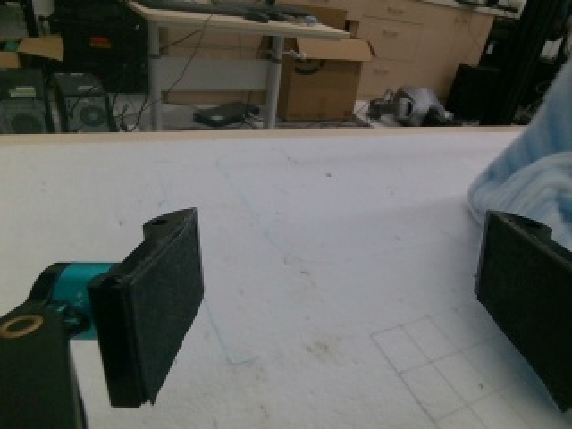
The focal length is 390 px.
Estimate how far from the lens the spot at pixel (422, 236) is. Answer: ~0.283 m.
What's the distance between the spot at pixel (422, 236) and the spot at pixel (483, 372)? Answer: ~0.118 m.
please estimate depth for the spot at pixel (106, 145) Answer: ~0.350 m.
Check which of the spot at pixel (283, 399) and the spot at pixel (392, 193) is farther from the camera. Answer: The spot at pixel (392, 193).
